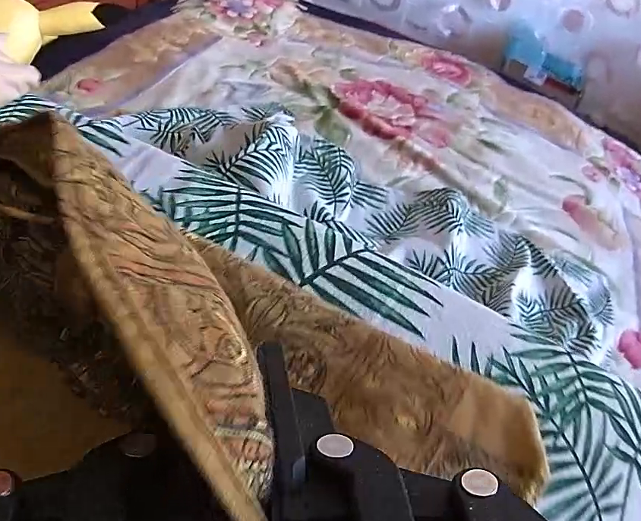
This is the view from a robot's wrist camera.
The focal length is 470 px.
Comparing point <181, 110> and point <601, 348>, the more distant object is point <181, 110>.
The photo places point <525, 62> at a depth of 59.0 inches.
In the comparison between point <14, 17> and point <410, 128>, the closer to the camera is point <14, 17>.
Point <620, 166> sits 40.7 inches from the camera.
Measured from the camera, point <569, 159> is 39.3 inches away.
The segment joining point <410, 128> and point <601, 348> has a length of 21.9 inches.
